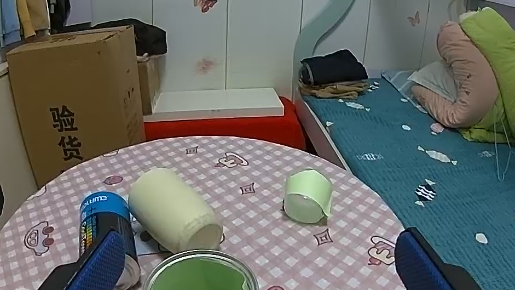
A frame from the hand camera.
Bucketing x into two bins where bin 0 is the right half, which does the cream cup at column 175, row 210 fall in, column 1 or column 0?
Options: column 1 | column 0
column 1

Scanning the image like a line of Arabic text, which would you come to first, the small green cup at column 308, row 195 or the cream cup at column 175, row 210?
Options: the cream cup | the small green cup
the small green cup

